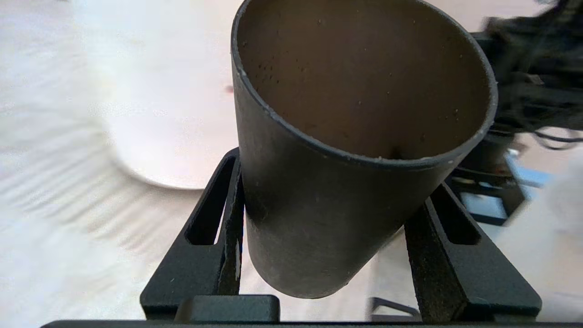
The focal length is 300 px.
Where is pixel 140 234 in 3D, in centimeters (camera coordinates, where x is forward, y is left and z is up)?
(30.4, 15.6, -7.0)

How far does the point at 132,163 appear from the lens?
354 millimetres

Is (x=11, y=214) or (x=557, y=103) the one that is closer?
(x=11, y=214)

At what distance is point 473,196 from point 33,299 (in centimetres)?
56.6

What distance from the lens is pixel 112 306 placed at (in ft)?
0.81

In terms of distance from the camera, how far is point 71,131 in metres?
0.40

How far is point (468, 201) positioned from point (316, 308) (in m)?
0.34

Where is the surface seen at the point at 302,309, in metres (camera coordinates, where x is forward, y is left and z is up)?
(0.269, -0.010, -0.131)

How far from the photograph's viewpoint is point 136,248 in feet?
0.96

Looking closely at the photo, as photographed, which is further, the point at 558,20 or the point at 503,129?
the point at 503,129

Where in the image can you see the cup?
(328, 219)

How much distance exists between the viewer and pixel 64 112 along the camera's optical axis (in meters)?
0.42

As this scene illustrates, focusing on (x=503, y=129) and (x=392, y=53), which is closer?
(x=392, y=53)

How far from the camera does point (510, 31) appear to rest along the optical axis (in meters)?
0.38

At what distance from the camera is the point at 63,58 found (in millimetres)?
527

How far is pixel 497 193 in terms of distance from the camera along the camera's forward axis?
0.49 meters

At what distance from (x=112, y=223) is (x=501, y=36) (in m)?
0.52

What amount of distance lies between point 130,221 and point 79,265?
0.06 m
